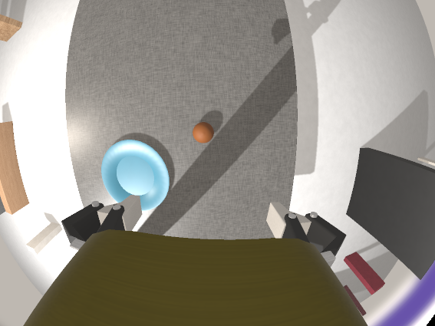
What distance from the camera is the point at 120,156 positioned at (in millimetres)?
326

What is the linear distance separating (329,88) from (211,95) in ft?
3.418

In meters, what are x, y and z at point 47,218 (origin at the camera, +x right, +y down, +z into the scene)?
(-1.708, 0.598, 1.034)

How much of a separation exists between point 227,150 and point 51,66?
1506 millimetres

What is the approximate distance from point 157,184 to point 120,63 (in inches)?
10.92

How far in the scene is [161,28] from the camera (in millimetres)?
266

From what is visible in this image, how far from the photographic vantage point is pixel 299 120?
0.951 metres

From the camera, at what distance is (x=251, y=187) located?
0.373 metres

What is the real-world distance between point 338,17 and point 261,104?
4.647ft

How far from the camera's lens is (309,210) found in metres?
1.138

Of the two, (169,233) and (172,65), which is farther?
(169,233)

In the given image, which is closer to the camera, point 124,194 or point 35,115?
point 124,194

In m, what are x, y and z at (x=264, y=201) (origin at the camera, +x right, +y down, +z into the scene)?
(0.110, 0.091, 0.385)

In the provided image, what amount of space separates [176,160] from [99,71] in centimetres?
27.5

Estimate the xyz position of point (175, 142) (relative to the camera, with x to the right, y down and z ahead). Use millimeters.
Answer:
(-84, -40, 335)

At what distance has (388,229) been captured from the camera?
69.5 centimetres

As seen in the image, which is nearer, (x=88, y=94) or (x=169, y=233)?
(x=88, y=94)

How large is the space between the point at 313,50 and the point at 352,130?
650mm

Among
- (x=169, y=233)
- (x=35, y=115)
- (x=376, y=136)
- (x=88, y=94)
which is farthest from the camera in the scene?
(x=376, y=136)

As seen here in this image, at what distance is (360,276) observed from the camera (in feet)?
3.492

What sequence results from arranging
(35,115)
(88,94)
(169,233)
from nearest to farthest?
(88,94) → (169,233) → (35,115)

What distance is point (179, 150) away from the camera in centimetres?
34.0

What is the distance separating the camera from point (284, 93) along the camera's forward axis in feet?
1.056
